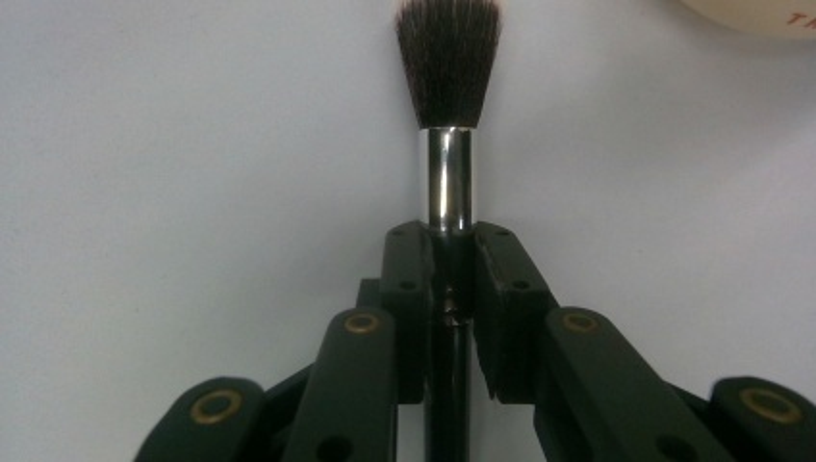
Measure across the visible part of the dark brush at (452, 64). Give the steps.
Physical size ≈ 1.7 cm
Endpoints: (405, 64), (491, 64)
Size in pixels = 491 - 405 = 86 px
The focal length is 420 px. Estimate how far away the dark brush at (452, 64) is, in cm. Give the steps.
Depth = focal length × physical size / size in pixels = 420 × 1.7 / 86 = 8.3 cm
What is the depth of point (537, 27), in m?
0.102
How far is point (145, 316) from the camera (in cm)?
10.5
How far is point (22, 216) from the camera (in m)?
0.099
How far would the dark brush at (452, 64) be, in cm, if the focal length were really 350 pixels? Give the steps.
Depth = focal length × physical size / size in pixels = 350 × 1.7 / 86 = 6.9 cm
